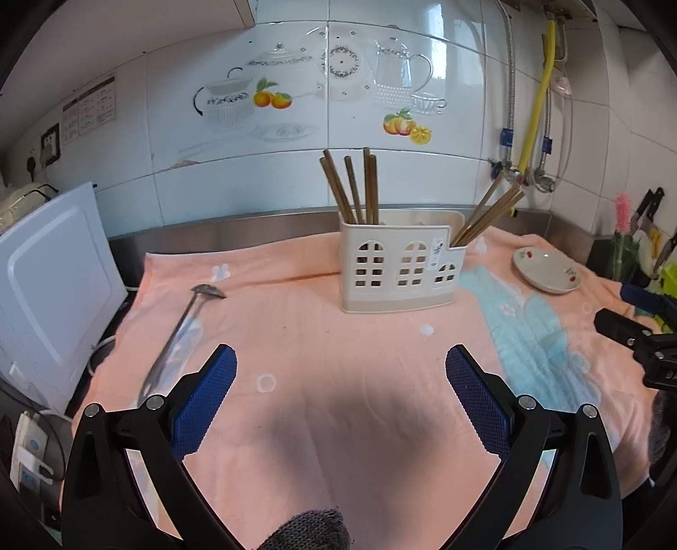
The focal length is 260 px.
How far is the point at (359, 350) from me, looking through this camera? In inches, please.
12.9 inches

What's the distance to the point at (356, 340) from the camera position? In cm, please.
34.4 centimeters

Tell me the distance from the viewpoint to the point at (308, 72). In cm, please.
33.4 centimeters

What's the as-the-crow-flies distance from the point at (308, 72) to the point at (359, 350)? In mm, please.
438 millimeters

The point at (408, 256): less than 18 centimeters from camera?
no

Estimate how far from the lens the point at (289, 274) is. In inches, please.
17.9 inches

